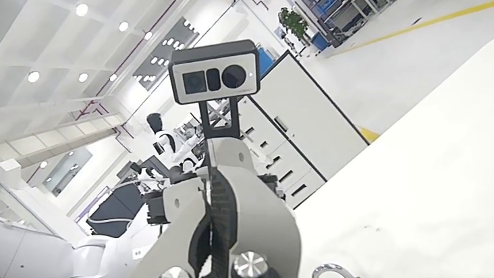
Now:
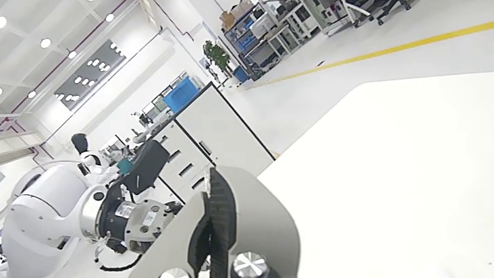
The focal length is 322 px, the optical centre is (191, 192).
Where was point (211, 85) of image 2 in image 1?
[288, 55]
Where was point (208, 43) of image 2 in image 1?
[284, 10]
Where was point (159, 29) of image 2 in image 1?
[232, 1]
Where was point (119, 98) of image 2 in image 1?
hidden
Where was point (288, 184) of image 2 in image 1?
[398, 170]
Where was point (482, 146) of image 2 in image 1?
out of view
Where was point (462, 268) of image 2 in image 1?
out of view
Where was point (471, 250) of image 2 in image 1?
out of view
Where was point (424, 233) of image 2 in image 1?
out of view
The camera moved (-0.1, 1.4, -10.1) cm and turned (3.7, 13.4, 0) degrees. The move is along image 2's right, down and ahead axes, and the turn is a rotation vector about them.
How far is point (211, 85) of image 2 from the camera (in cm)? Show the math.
Match in image 1: (288, 55)
Lens distortion: small
Without the rotation = (288, 55) rotated by (-3.7, -13.4, 0) degrees = (209, 84)
Disparity in x = 209 - 211 = -2 px, too small to triangulate
Depth ≈ 249.2 cm
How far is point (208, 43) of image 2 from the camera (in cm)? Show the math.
Match in image 1: (284, 10)
Lens distortion: too large to triangulate
Depth ≈ 636.9 cm
